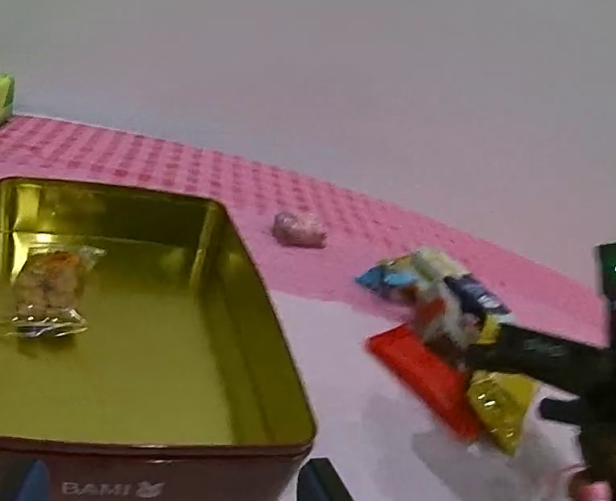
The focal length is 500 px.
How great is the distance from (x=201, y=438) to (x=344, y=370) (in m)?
0.129

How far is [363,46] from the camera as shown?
608 millimetres

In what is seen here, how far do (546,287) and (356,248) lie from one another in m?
0.368

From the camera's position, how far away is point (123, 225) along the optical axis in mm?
370

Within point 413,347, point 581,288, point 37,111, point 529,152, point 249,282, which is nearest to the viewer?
point 249,282

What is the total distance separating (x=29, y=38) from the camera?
0.535m

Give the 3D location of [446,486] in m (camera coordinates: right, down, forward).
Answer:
(0.097, 0.144, 0.286)

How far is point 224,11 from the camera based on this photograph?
565 mm

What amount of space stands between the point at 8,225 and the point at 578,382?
399 mm

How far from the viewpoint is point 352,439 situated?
0.292 metres

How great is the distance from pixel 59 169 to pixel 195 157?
0.611 ft

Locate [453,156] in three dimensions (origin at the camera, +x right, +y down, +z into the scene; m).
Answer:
(0.215, -0.138, 0.695)

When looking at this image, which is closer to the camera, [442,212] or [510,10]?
[510,10]

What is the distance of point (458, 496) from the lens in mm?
282

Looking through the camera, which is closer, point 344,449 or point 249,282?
point 344,449

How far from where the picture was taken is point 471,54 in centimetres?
62.6

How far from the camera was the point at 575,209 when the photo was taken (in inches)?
29.82
